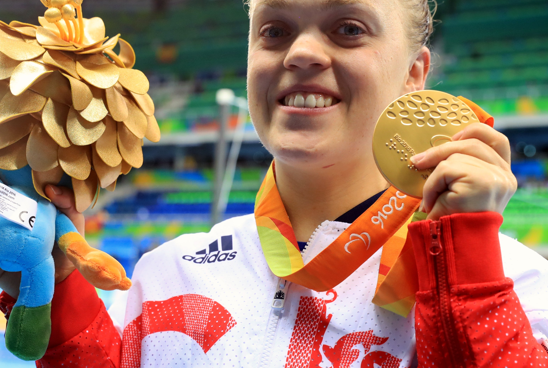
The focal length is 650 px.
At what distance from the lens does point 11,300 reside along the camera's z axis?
0.87 m

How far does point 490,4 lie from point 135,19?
1011 centimetres

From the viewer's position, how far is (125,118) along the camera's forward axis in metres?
0.90

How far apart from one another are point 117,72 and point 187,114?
14.8 m

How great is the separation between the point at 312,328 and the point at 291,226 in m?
0.16

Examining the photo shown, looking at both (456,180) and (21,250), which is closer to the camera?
(456,180)

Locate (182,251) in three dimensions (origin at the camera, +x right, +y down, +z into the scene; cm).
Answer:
(-15, 11, 103)

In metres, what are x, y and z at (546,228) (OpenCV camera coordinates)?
(4.24, 0.69, 9.94)

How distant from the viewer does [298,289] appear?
0.88 meters

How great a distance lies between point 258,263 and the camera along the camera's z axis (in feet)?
3.13

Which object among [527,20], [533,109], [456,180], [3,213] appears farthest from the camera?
[527,20]

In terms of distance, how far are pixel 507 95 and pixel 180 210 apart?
682 centimetres

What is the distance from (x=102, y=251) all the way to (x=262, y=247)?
0.23 meters

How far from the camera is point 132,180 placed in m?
16.0

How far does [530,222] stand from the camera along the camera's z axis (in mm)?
10107

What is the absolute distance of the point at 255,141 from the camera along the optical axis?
13886 mm

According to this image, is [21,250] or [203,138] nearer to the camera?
[21,250]

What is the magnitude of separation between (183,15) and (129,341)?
18.7 m

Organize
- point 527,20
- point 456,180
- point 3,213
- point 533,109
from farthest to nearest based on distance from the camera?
point 527,20, point 533,109, point 3,213, point 456,180

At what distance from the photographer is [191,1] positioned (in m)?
19.5

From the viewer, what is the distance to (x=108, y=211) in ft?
46.3

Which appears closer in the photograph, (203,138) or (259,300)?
(259,300)

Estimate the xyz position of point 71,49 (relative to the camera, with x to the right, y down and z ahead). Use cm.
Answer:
(-27, -18, 87)
